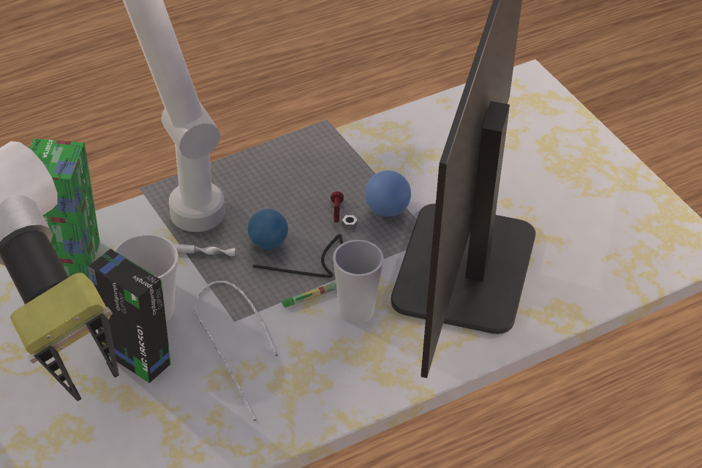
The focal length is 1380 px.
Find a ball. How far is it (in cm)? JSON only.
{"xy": [268, 229], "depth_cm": 189.9}
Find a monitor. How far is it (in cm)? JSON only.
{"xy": [470, 209], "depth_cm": 178.6}
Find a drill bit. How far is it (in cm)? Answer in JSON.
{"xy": [204, 250], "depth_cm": 192.2}
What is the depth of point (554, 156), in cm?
209.2
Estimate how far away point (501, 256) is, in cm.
192.5
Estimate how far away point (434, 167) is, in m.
2.070
